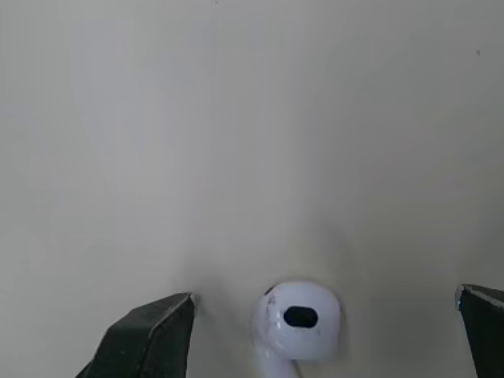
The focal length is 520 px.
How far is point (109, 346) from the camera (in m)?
0.073
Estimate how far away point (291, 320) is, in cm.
10.0
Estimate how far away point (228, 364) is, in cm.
10.7
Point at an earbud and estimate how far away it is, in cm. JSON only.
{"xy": [299, 313], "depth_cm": 9.9}
